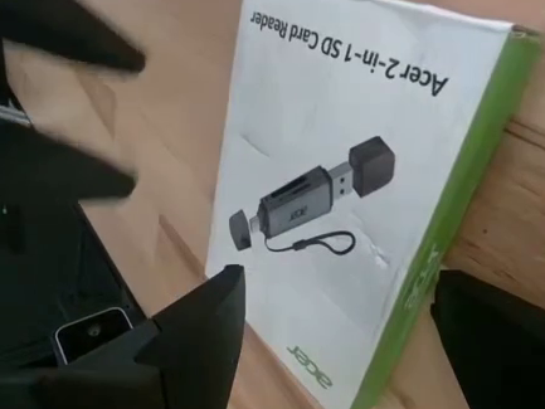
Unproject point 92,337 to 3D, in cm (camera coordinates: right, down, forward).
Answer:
(-11.7, 8.7, 27.5)

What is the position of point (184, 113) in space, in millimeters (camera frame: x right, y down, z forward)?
(-39, -40, 187)

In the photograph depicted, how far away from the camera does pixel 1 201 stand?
121mm

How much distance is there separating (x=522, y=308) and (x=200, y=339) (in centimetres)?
6.0

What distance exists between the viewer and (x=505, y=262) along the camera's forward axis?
0.089m

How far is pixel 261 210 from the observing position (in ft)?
0.498

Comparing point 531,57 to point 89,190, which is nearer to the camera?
point 531,57

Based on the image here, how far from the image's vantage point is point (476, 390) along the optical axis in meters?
0.080

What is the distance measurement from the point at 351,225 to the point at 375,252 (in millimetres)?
11

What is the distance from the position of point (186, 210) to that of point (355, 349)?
10.6 cm

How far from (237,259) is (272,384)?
0.053 meters

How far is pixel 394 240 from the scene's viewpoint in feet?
0.356

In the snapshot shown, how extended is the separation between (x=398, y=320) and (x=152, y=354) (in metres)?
0.075

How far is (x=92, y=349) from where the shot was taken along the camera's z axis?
0.267 meters

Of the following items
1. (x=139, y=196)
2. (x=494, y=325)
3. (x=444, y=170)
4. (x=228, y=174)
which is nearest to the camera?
(x=494, y=325)

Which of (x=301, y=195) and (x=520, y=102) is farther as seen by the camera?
(x=301, y=195)

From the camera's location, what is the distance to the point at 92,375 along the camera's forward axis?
43 millimetres

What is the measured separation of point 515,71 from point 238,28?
0.326ft

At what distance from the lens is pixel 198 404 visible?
7.1cm

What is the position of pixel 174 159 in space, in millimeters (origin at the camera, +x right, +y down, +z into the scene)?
(-46, -21, 199)

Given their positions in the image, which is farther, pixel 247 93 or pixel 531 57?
pixel 247 93

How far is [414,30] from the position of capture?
95 mm

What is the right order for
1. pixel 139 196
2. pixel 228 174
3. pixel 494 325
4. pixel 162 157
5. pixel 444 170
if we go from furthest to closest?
pixel 139 196 → pixel 162 157 → pixel 228 174 → pixel 444 170 → pixel 494 325
